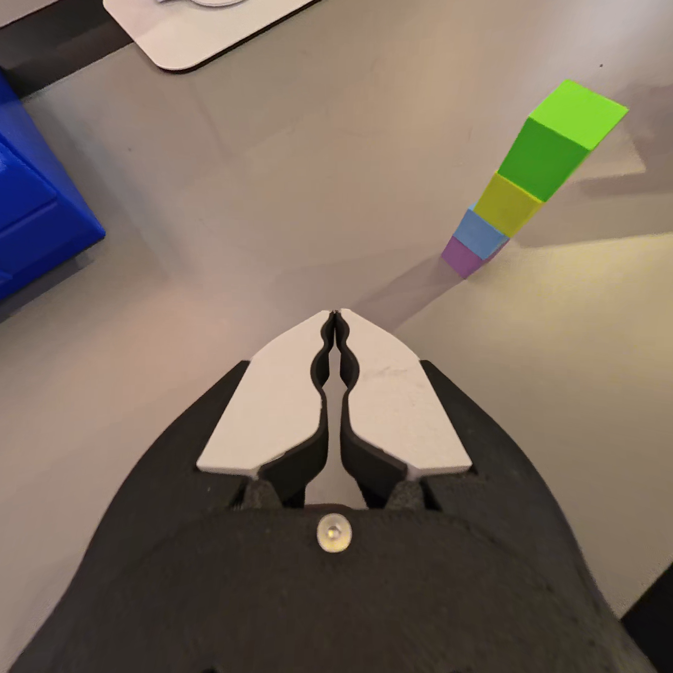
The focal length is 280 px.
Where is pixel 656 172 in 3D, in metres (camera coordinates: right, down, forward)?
(0.242, -0.124, 0.213)

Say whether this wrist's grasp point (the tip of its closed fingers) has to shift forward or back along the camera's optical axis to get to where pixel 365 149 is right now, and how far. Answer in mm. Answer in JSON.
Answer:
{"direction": "forward", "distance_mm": 90}

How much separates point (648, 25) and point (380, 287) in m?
0.36

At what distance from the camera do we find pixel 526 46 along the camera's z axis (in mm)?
256

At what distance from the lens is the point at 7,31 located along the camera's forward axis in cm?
29.5

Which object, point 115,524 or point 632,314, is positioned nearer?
point 115,524

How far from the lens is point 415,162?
0.744ft

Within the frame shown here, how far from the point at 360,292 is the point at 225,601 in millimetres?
175

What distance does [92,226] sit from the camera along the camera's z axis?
0.19 metres

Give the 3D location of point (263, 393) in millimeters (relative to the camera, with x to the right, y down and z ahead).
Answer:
(-21, 17, 82)

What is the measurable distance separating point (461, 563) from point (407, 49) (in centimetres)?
37.6

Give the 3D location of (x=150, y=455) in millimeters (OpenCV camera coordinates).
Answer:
(-43, 28, 65)

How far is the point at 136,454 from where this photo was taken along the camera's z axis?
6.88 inches

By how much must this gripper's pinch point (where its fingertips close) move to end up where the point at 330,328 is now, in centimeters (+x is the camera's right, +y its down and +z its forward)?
(-0.2, 0.7, -2.5)

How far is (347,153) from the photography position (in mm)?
233

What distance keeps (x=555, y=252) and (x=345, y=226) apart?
0.15 metres

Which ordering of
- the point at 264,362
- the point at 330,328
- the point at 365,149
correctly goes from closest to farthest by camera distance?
the point at 264,362
the point at 330,328
the point at 365,149

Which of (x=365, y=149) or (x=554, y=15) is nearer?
(x=365, y=149)

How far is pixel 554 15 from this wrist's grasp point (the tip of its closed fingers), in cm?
37.7

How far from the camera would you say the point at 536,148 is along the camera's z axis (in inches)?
4.32

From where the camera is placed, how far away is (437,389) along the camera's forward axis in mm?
84

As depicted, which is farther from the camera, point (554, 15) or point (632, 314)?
point (554, 15)

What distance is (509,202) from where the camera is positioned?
0.439ft

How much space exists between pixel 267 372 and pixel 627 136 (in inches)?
13.09

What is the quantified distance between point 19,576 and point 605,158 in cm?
47.8

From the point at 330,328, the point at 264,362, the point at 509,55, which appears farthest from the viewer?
the point at 509,55

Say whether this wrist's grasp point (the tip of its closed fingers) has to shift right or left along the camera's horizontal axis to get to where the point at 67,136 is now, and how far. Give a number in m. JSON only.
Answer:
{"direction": "left", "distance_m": 0.238}
